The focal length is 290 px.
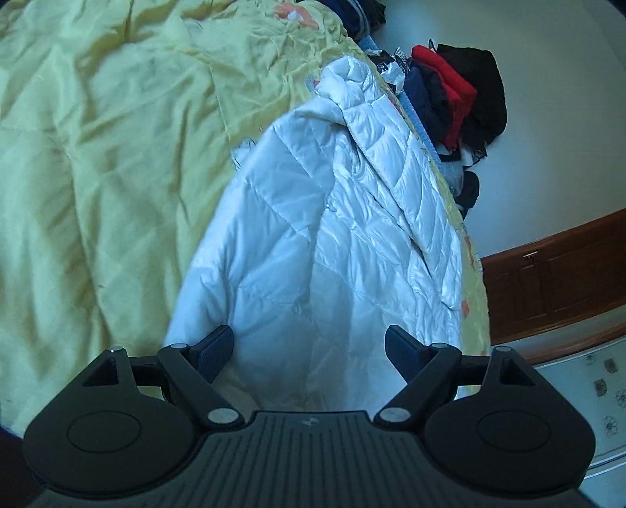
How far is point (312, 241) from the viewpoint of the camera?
0.221 metres

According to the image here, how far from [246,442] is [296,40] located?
469 mm

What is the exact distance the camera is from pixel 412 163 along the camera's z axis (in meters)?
0.397

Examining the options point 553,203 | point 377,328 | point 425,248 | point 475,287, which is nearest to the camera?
point 377,328

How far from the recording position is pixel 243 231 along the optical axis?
0.540 ft

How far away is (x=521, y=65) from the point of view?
1.536 metres

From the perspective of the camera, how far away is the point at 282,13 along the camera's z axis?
0.367m

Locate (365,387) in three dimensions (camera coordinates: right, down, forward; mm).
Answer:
(45, 106, 225)

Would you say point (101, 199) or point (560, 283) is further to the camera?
point (560, 283)

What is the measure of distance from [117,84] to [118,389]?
0.174 meters

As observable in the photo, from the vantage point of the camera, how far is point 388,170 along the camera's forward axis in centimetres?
33.2

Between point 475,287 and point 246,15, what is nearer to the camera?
point 246,15

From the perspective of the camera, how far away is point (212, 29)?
226 millimetres

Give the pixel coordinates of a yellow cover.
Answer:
(98, 156)

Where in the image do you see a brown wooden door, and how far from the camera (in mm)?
(556, 281), 1854 mm

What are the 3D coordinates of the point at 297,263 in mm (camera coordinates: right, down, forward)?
(-9, 3, 196)

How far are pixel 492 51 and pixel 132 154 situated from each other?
2774mm

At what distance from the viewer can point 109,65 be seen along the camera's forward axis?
0.413 feet

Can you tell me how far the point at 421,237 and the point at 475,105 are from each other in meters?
1.711

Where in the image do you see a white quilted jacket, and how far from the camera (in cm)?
(344, 219), 27.3 cm
